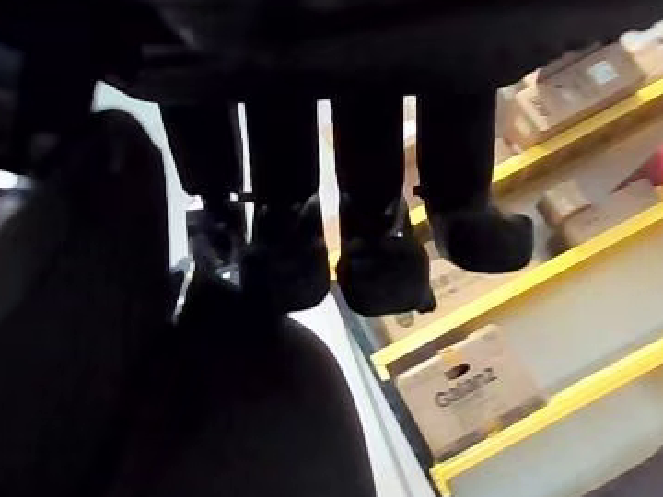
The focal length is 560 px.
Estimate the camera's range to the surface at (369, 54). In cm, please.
Roughly 5.3 cm.
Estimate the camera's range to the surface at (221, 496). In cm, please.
Roughly 6.8 cm.
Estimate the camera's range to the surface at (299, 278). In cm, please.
Roughly 10.0 cm.
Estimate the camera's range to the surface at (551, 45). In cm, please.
Roughly 5.8 cm.
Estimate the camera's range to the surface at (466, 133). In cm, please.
Roughly 12.4 cm.
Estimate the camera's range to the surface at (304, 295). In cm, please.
Roughly 10.2 cm.
